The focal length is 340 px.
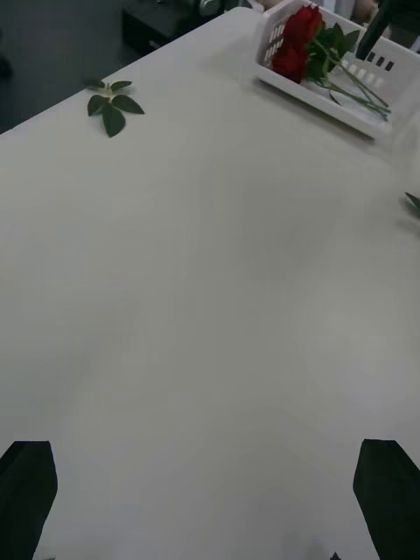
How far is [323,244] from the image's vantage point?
1.743ft

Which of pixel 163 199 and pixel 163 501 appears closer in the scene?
pixel 163 501

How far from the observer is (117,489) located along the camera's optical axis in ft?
0.98

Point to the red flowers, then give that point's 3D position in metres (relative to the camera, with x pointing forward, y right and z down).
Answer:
(297, 39), at (0.735, 0.193, -0.522)

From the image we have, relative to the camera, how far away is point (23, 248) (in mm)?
404

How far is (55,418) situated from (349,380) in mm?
327

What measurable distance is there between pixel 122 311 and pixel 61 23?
2.62 metres

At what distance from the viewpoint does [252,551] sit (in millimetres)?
297

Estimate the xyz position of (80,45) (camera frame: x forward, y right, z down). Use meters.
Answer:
(2.117, -0.793, -1.471)

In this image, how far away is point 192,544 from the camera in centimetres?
29.0

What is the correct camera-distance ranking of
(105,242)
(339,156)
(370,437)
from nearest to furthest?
(370,437), (105,242), (339,156)

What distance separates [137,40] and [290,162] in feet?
7.34

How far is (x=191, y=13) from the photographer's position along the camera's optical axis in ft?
7.28

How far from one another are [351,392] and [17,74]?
7.228 ft

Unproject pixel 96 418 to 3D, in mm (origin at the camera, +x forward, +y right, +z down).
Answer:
(325, -106, 132)

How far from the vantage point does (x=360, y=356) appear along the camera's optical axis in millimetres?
435

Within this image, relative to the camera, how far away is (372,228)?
22.94 inches

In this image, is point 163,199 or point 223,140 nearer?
point 163,199
